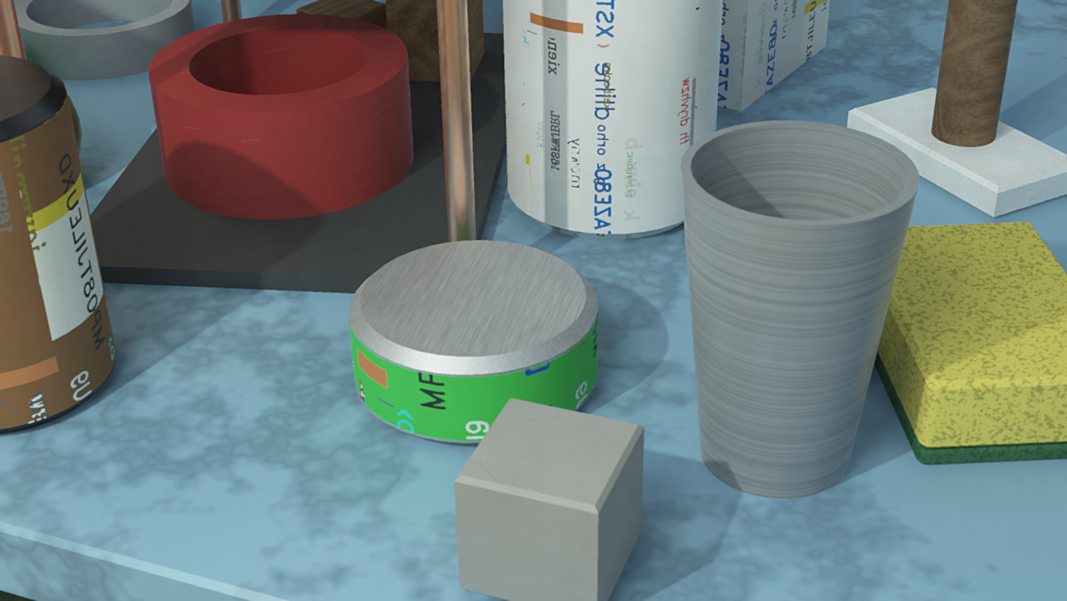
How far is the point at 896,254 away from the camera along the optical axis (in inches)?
16.94

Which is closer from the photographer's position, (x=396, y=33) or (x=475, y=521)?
(x=475, y=521)

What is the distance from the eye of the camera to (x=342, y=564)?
446mm

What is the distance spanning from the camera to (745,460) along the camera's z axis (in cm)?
46.5

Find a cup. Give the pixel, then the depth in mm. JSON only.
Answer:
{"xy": [789, 294], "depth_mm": 422}

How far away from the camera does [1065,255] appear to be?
0.598 m

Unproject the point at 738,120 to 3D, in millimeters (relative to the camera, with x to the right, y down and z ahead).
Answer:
(97, -86, 713)

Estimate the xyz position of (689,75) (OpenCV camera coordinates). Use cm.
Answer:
(6.1, -8.7, 58.2)

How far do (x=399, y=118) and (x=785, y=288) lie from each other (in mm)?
259

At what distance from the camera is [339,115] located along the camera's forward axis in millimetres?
604

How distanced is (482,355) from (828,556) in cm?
12.4

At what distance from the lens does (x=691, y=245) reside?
0.440 m

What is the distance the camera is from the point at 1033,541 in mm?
451

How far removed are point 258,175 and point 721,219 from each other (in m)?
0.251

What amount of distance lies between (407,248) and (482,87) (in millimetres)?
162

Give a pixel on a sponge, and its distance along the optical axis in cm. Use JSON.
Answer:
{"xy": [978, 345], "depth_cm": 48.5}

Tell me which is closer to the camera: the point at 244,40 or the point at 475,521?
the point at 475,521

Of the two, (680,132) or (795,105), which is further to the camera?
(795,105)

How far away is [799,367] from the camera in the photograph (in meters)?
0.438
